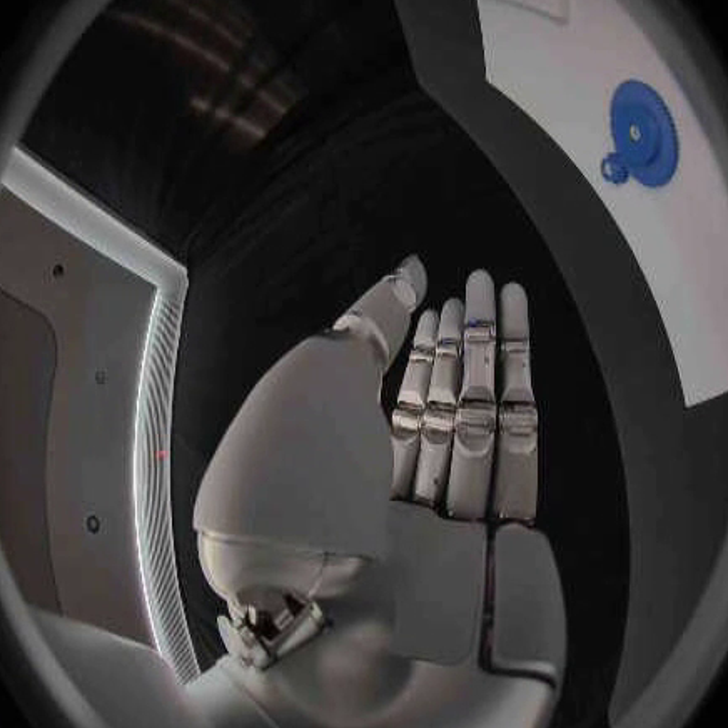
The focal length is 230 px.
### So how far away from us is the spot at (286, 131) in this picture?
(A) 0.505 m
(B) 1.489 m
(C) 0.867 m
(C)

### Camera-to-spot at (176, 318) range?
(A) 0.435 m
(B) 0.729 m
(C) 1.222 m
(C)

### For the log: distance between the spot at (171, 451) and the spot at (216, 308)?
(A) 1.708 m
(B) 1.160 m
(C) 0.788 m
(C)

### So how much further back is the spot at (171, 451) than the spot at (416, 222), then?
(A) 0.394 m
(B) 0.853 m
(A)

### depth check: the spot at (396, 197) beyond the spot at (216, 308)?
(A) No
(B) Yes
(A)

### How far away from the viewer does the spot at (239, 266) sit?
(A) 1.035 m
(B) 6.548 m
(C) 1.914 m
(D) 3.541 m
(A)

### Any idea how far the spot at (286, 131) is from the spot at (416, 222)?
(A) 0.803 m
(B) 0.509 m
(A)

